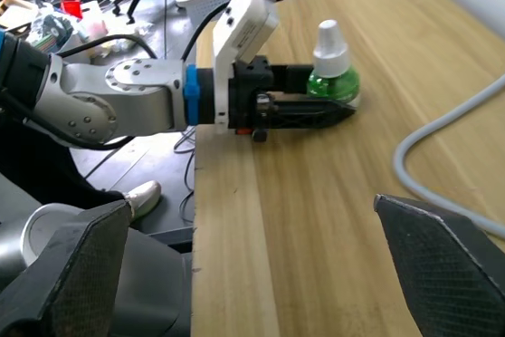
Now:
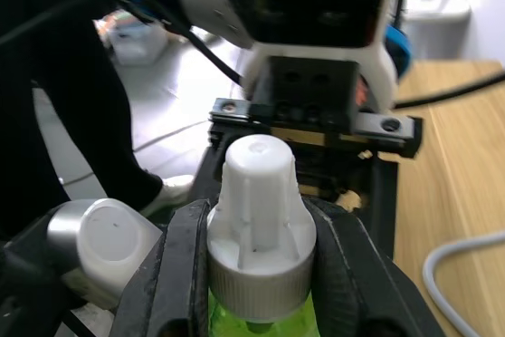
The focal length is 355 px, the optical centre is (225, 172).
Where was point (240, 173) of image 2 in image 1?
moved
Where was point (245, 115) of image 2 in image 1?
moved
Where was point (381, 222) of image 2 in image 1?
moved
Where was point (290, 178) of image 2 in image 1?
moved
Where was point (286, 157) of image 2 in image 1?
moved
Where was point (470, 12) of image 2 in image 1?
out of view
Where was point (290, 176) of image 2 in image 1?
moved
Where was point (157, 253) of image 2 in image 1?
on the gripper
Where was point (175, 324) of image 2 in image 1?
on the gripper
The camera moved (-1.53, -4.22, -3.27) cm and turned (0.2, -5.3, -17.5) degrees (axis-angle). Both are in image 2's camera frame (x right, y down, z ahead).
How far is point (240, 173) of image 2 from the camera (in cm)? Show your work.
Match in image 1: it moved, so can't triangulate
Depth by eye ≈ 7.3 cm
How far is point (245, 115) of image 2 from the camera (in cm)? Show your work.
Match in image 1: it moved, so can't triangulate
Depth by eye ≈ 14.3 cm
